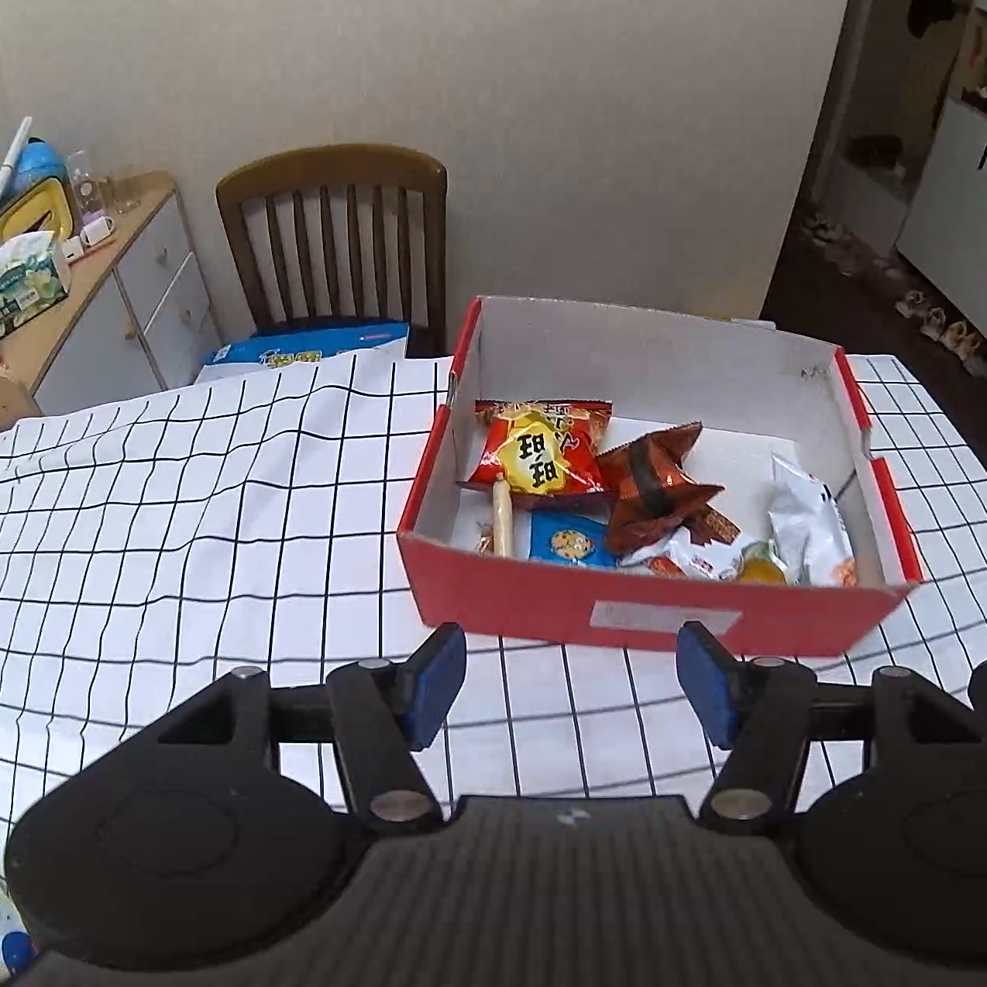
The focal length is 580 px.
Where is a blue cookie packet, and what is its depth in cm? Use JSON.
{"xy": [562, 537], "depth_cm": 37.8}
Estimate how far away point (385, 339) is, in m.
1.008
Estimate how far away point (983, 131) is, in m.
1.454
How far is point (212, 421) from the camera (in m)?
0.445
